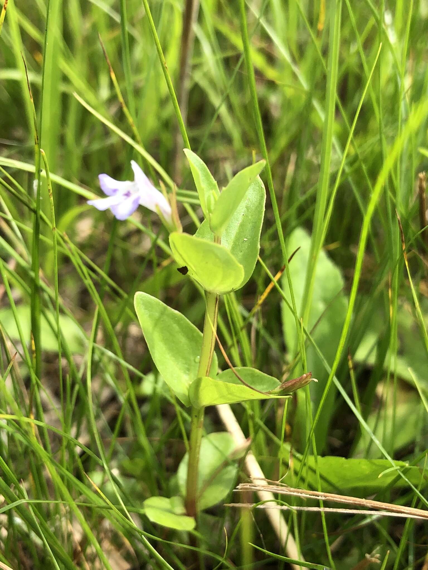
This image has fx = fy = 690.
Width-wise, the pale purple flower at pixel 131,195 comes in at 0.8 centimetres.
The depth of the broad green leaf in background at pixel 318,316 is 14.7 centimetres.
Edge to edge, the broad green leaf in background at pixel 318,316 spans 1.3 centimetres.
